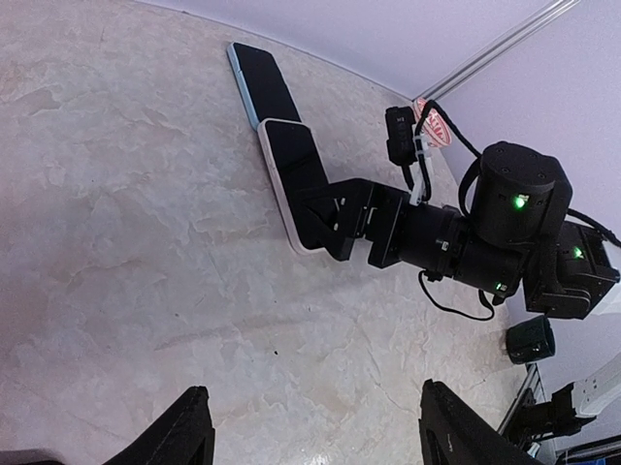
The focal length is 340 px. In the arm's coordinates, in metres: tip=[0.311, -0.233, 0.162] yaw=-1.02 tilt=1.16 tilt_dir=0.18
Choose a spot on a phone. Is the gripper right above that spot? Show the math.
Phone: pixel (262, 84)
Where the gripper would land: (169, 408)
Offset right in the image ≈ 0.036 m
Offset up in the image ≈ 0.356 m
Image right, in the arm's axes = (cos(yaw), sin(yaw)) = (cos(-1.02), sin(-1.02)) = (0.523, -0.852)
Image up, in the arm's axes = (-sin(yaw), cos(yaw)) = (0.852, 0.523)
Move = offset right × image right + offset up × image up = 0.036 × (0.523, -0.852) + 0.356 × (0.852, 0.523) = (0.322, 0.156) m
Goal = tip + move = (0.311, -0.233) + (0.322, 0.156) = (0.633, -0.077) m
Length of the move = √(0.322² + 0.156²) = 0.358 m
Lined up (within 0.02 m)? 0.358 ≥ 0.02, so no
